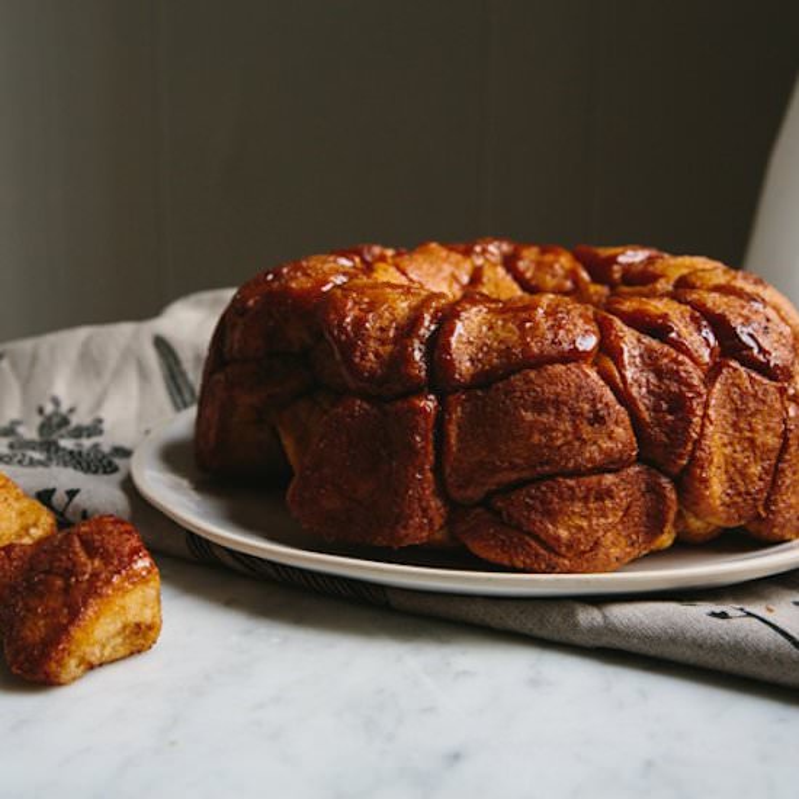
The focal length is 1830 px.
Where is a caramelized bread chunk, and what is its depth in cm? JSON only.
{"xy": [573, 523], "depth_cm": 58.3}
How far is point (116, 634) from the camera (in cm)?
55.5
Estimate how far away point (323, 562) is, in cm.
57.7
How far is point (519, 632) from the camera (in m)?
0.571
